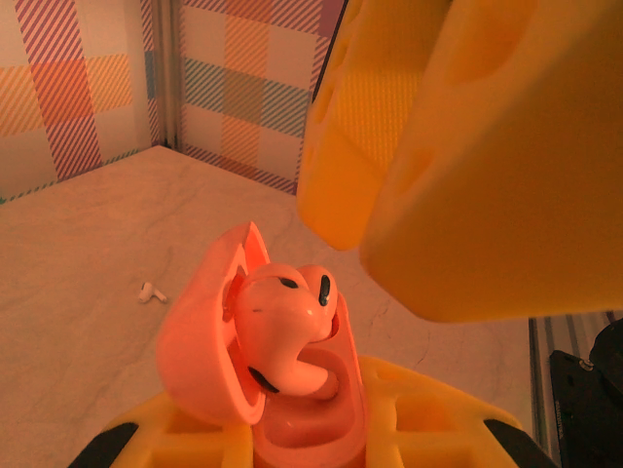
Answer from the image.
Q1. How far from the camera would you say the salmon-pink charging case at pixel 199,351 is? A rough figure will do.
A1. 5 centimetres

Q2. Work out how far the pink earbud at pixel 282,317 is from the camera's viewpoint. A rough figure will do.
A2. 6 centimetres

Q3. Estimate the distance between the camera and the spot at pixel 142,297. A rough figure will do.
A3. 42 centimetres

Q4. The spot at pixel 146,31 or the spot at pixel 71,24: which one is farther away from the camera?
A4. the spot at pixel 146,31

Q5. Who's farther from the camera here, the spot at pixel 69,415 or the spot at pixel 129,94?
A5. the spot at pixel 129,94

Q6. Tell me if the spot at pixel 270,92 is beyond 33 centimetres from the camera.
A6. yes

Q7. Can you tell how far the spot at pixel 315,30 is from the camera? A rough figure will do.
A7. 62 centimetres

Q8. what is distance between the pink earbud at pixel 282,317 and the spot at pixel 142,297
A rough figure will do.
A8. 41 centimetres

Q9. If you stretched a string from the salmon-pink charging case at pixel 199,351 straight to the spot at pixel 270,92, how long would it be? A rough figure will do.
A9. 70 centimetres

